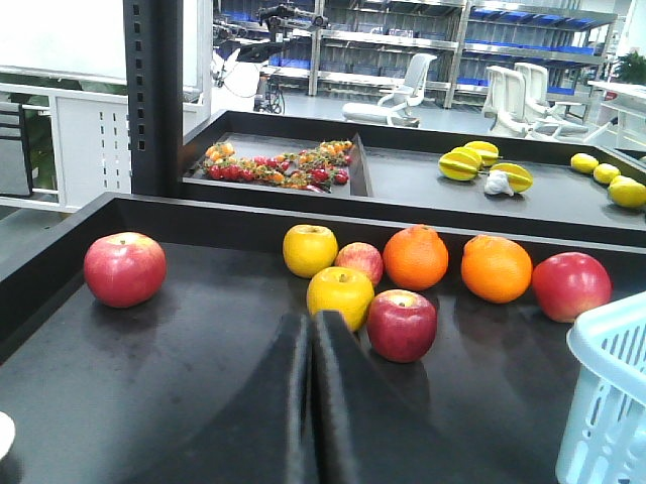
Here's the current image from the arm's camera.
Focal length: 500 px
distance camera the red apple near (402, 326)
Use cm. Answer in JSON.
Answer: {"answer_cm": 55.3}
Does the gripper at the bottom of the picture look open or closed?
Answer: The gripper looks closed, with its dark fingers together.
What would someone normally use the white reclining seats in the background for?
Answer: They are normally used for sitting or leaning back to rest.
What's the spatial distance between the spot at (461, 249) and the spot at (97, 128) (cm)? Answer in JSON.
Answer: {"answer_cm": 116.5}
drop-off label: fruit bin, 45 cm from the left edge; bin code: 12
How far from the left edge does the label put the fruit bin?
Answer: The label puts the fruit bin 45 cm from the left edge.
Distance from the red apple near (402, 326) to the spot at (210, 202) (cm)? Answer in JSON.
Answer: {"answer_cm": 47.3}
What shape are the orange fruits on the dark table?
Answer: Round, like balls
